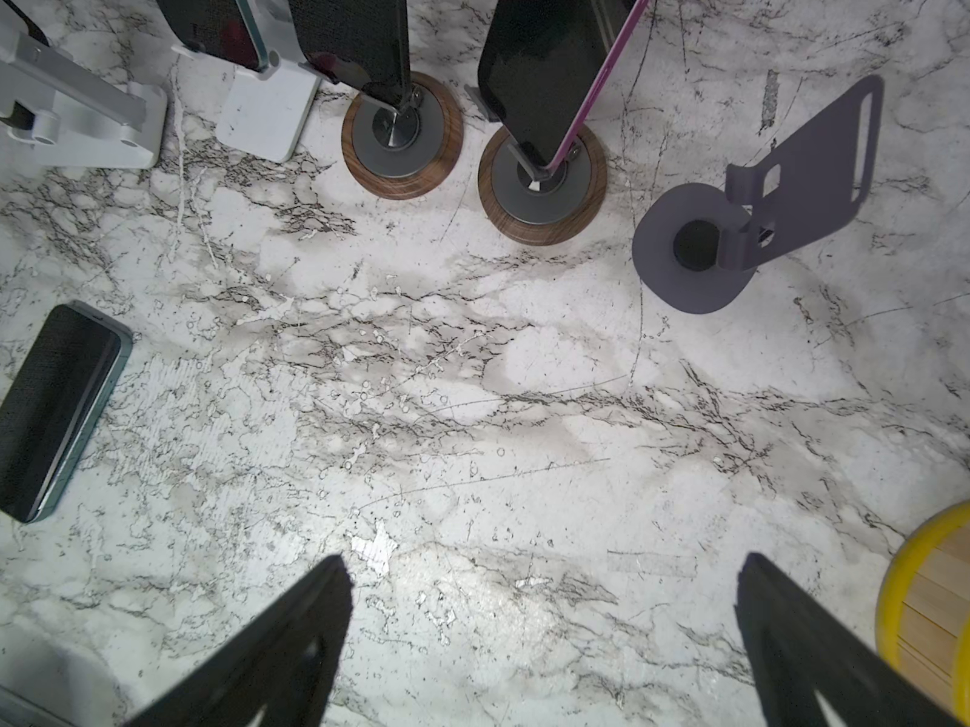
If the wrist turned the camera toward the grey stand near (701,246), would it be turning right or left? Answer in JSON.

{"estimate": "right"}

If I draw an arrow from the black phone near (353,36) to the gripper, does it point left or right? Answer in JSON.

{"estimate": "right"}

